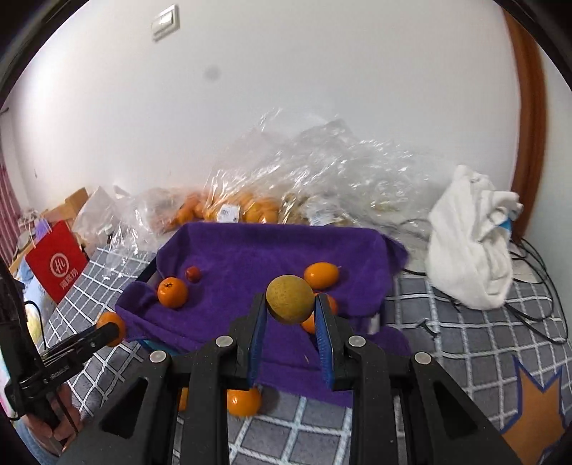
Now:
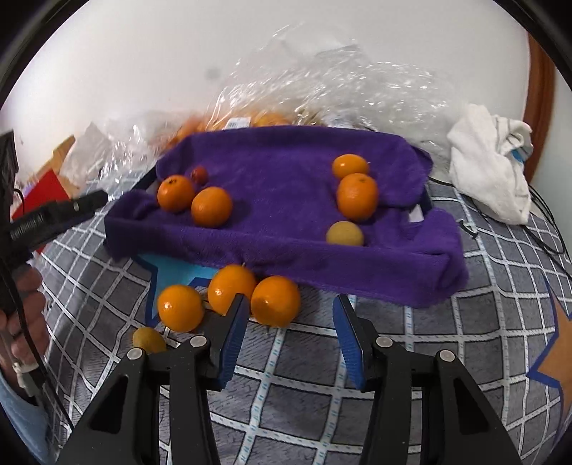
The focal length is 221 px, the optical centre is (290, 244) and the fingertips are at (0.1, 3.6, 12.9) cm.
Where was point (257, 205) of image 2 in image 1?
[239, 310]
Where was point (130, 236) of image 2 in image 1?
[137, 328]
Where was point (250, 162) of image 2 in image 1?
[237, 260]
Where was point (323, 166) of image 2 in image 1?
[299, 267]
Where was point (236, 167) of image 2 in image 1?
[225, 264]
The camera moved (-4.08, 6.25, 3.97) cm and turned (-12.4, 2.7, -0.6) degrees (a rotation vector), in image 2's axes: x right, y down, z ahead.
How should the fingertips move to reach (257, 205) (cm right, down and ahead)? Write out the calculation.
Same point in image 1: (239, 310)
Lens distortion: too large to triangulate
Depth ≈ 21.5 cm
Right of the camera = (x - centre x) × depth / focal length = (257 - 290) × 21.5 / 221 = -3.2 cm
Down from the camera = (y - centre y) × depth / focal length = (205 - 244) × 21.5 / 221 = -3.8 cm
From the fingertips = (right, down, depth) - fingertips = (-3.2, -3.8, 21.5) - (0.1, 3.6, 12.9) = (-3.3, -7.4, 8.6) cm
If I closed now, would that point be between the fingertips? no
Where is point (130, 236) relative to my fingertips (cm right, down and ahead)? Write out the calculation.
Same point in image 1: (137, 328)
Lens distortion: too large to triangulate
Depth ≈ 17.7 cm
Right of the camera ≈ -15.8 cm
Down from the camera ≈ -0.7 cm
From the fingertips = (right, down, depth) - fingertips = (-15.8, -0.7, 17.7) - (0.1, 3.6, 12.9) = (-15.9, -4.3, 4.8) cm
If I closed now, would that point be between the fingertips? no
